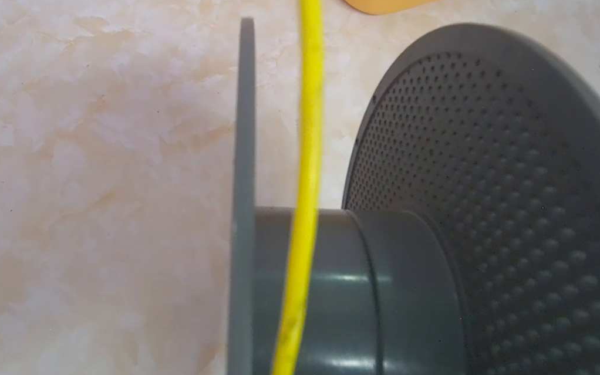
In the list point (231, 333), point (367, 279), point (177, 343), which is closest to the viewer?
point (231, 333)

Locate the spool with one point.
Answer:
[343, 324]

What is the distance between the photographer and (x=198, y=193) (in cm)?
29.1

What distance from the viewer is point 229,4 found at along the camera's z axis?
1.127ft

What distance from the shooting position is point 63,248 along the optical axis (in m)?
0.257

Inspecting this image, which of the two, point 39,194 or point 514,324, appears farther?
point 39,194

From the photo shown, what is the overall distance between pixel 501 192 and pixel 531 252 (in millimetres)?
15

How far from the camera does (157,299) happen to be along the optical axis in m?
0.263

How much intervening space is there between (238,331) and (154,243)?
23.0 centimetres

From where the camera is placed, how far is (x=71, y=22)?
30.6 centimetres

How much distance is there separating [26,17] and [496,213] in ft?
1.196

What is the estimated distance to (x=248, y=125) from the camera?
0.245ft

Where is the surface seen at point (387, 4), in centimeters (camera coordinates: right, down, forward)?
(7.0, -14.5, 35.3)

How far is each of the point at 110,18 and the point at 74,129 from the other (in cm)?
10.0

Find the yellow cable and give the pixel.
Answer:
[308, 109]

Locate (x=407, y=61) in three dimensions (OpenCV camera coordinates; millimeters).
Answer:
(35, -41, 145)

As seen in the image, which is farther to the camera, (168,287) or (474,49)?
(168,287)

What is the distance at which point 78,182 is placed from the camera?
0.272 m

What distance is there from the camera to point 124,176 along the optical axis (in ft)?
0.922
